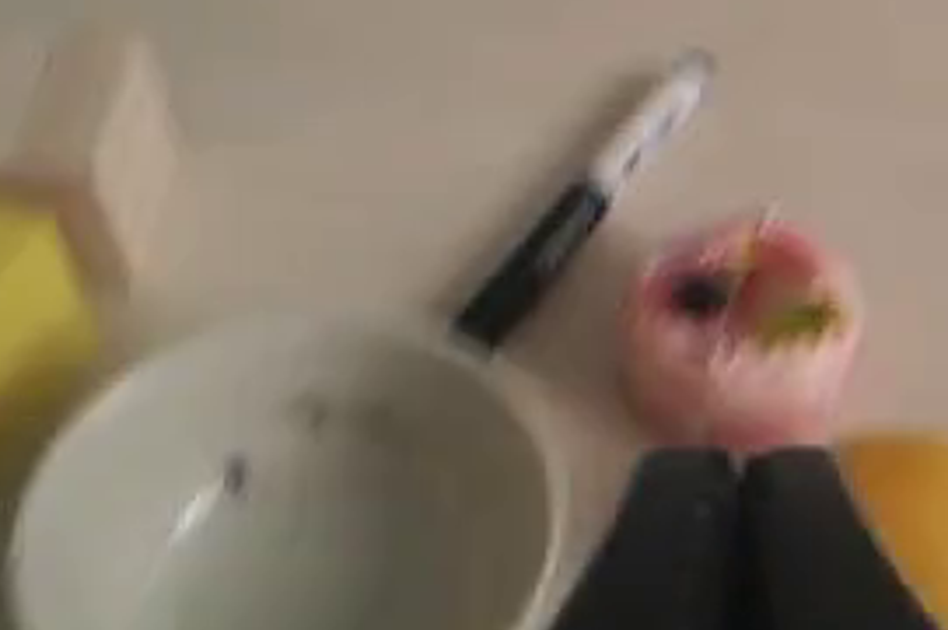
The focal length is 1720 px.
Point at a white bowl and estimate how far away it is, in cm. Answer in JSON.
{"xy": [295, 523], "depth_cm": 45.3}
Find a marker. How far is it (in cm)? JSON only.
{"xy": [536, 260], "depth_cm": 51.9}
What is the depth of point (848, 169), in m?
0.570
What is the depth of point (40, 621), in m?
0.387
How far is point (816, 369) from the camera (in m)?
0.467
